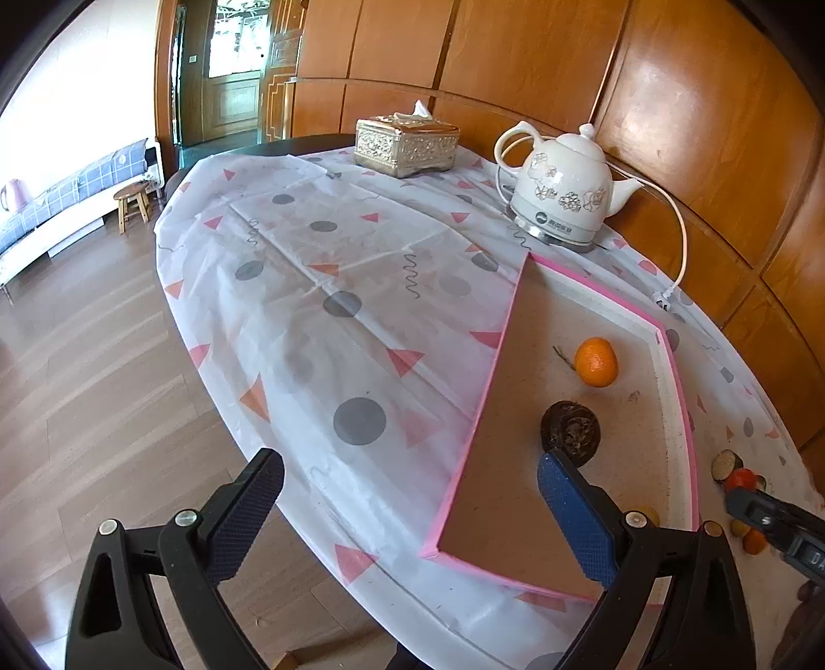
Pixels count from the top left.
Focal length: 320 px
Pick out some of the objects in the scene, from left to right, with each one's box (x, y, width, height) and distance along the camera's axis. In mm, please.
1. ornate tissue box: [354, 103, 106, 75]; 431 mm
2. pink cardboard box: [421, 254, 278, 346]; 153 mm
3. white electric kettle: [494, 121, 148, 126]; 352 mm
4. dried brown mushroom: [540, 401, 61, 66]; 175 mm
5. orange tangerine: [574, 337, 44, 51]; 211 mm

